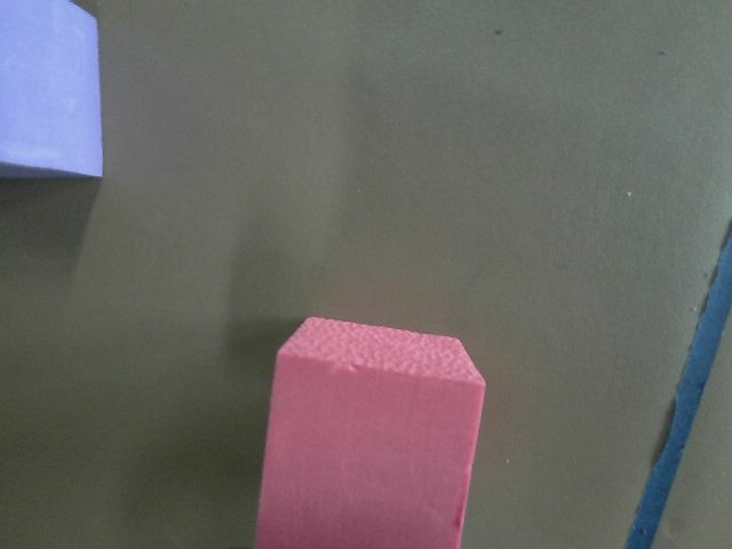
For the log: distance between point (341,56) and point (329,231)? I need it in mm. Measured point to point, point (341,56) and point (329,231) are 67 mm apart.
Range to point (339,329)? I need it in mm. The estimated depth of point (339,329) from the camera is 194 mm.
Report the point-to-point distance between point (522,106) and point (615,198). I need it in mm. The distance from point (522,106) to point (615,198) is 50 mm.
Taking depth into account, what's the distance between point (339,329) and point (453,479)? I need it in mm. Measured point to point, point (339,329) and point (453,479) are 67 mm apart.
